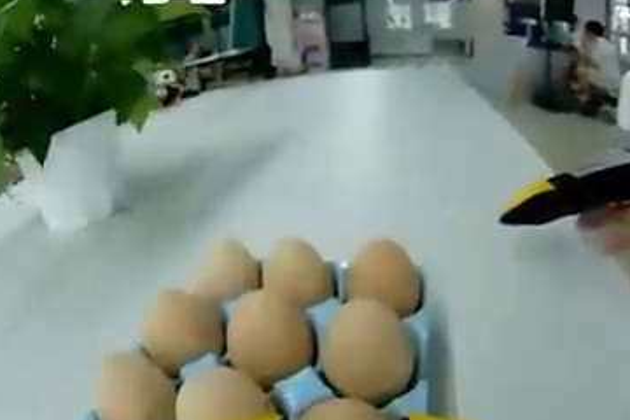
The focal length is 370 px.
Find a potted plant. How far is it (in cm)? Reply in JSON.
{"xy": [67, 53], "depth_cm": 26.8}
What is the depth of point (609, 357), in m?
0.168
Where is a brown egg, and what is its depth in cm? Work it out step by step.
Pixel: (366, 350)
Edge pixels: (324, 337), (414, 365)
Size in pixels = √((414 − 324)² + (365 − 337)²) = 94 px
Physical size ≈ 3.9 cm
Distance from the camera = focal length × physical size / size in pixels = 370 × 3.9 / 94 = 15.4 cm
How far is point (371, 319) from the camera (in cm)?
14.7
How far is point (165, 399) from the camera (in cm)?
13.4
